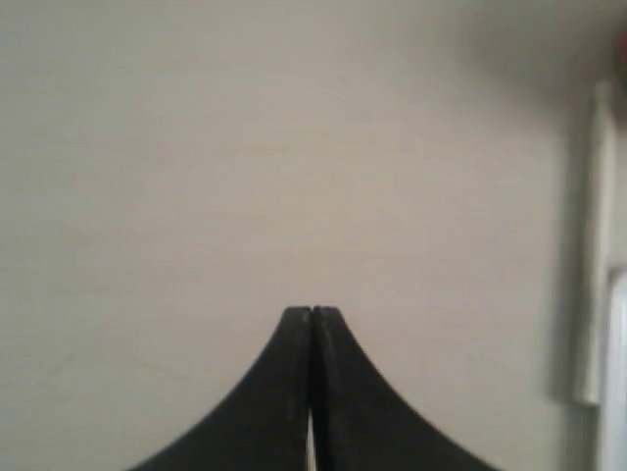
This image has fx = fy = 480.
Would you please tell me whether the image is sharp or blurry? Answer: Blurry
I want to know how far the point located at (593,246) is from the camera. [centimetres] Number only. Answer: 32.1
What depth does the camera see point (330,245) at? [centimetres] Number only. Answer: 32.3
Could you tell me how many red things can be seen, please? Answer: One
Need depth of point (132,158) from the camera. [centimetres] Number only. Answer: 34.0
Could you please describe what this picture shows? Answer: A blurry view of a pale, plain surface, with a dark gripper at the bottom edge, a slim pale stick-like object and another pale edge at the right, and a bit of red in the top right corner.
